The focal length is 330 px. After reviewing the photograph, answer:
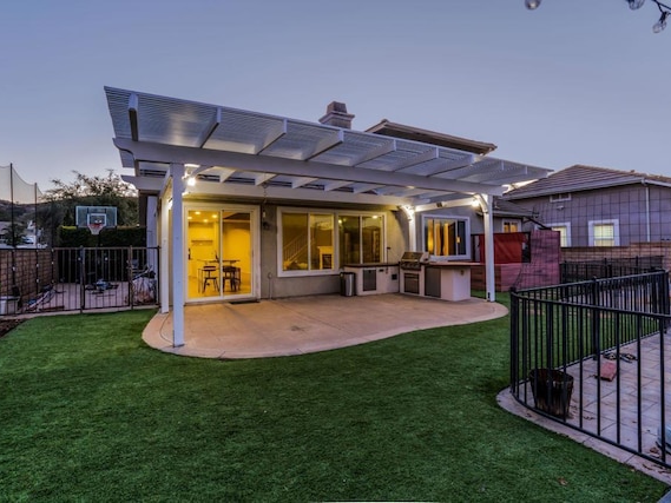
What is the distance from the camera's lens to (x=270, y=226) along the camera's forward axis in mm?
9010

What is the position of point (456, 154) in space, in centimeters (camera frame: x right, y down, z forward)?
(220, -176, 618)

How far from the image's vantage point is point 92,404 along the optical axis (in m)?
2.97

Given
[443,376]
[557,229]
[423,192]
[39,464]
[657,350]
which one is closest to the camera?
[39,464]

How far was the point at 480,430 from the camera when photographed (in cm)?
264

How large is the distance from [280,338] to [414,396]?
2.57 m

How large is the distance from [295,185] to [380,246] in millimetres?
4216

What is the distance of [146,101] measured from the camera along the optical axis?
12.2ft

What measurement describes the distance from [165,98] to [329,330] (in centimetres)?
411

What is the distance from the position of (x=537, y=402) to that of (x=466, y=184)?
6.26 metres

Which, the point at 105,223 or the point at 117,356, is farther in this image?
the point at 105,223

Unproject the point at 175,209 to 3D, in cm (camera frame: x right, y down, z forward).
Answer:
(-228, -60, 462)

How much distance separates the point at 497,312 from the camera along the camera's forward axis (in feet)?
23.9

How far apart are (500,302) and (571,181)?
33.6ft

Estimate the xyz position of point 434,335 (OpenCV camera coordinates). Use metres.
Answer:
(1.58, 1.34, 5.43)

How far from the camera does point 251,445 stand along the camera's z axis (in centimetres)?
235

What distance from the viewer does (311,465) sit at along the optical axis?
2.14 meters

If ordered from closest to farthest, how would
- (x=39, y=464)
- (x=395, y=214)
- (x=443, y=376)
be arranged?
(x=39, y=464) → (x=443, y=376) → (x=395, y=214)

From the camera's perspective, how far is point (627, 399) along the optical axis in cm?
327

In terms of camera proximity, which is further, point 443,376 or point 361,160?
point 361,160

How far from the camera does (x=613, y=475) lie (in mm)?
2115

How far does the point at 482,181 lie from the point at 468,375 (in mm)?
5947

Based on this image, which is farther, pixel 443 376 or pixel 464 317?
pixel 464 317
